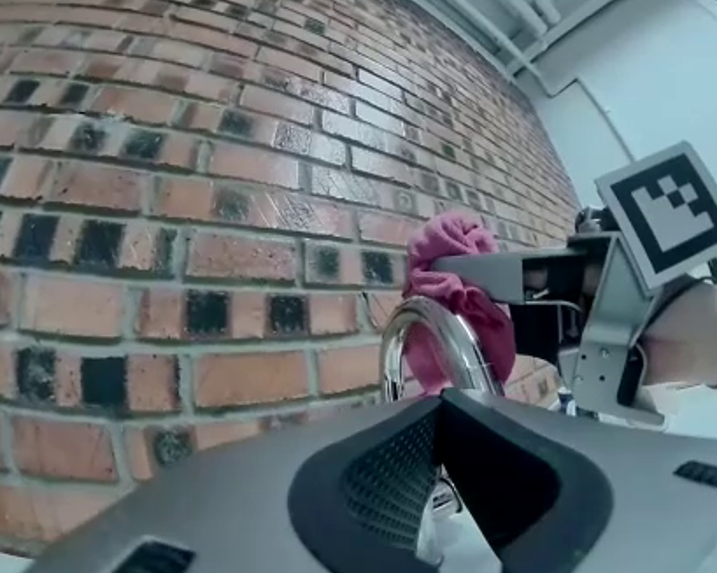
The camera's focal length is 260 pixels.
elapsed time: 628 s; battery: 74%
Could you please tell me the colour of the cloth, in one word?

Pink

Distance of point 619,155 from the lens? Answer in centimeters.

86.3 centimeters

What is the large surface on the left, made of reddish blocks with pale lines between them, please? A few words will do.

A brick wall

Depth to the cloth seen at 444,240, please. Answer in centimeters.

17.9 centimeters

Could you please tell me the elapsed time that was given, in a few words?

628 s

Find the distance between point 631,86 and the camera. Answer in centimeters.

71.2 centimeters

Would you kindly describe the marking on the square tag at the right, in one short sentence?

It has a black and white blocky pattern, like a fiducial marker.

